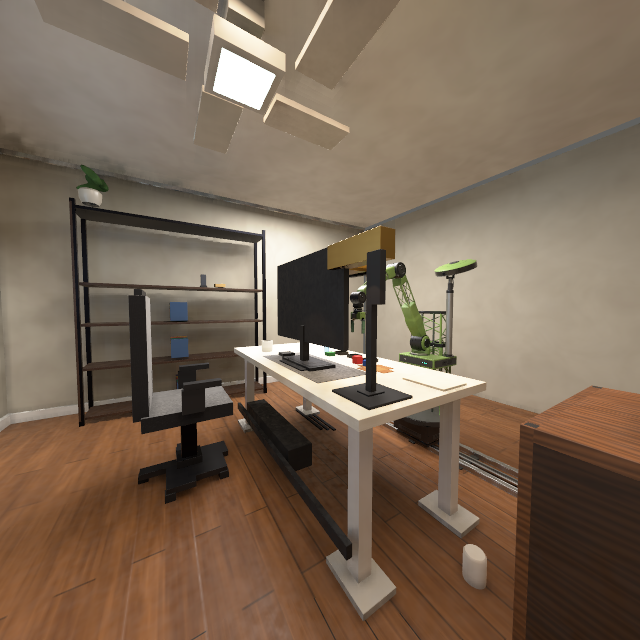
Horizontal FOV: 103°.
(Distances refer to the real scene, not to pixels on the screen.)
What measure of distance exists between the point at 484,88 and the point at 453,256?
6.933 feet

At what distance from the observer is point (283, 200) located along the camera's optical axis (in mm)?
3674

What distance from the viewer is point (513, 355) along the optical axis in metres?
3.033

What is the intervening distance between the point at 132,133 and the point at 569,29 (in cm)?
321.3

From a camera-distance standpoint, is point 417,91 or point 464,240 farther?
point 464,240

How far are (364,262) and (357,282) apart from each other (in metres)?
3.804

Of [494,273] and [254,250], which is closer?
[494,273]

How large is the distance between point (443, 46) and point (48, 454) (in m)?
4.057

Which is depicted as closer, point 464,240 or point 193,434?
point 193,434

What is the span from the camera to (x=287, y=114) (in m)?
1.656

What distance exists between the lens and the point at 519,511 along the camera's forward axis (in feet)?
1.693

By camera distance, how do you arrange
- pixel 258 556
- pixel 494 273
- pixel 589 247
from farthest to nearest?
pixel 494 273
pixel 589 247
pixel 258 556

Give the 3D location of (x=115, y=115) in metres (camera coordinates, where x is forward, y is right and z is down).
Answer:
(2.057, -1.671, -1.671)

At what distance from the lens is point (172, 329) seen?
10.941 ft

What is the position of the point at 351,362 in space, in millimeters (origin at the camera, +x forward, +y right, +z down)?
(1867, 234, 315)

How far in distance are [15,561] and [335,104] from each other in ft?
10.782

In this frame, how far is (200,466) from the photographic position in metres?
1.761

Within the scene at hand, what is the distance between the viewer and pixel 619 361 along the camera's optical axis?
2323 mm

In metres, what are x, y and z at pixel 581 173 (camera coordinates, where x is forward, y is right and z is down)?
(2.505, 2.602, -1.458)

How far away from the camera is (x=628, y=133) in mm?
2247

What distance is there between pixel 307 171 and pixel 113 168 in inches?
85.98

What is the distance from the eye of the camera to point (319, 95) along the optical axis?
186.3 cm

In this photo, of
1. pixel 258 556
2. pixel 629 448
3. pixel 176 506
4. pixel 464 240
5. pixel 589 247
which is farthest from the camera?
pixel 464 240
